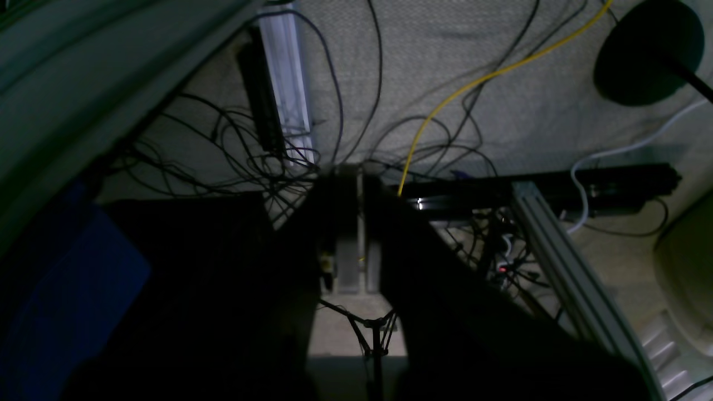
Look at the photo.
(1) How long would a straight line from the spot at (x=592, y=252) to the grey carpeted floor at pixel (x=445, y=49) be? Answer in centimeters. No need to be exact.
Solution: 75 cm
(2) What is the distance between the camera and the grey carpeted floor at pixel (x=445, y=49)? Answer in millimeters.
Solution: 507 mm
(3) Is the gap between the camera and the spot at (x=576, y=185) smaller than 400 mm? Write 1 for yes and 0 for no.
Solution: 0
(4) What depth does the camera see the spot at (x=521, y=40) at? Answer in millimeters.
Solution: 500 mm
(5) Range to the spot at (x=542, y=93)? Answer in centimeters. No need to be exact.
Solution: 57 cm
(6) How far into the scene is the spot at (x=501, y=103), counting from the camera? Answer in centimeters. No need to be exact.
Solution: 58 cm
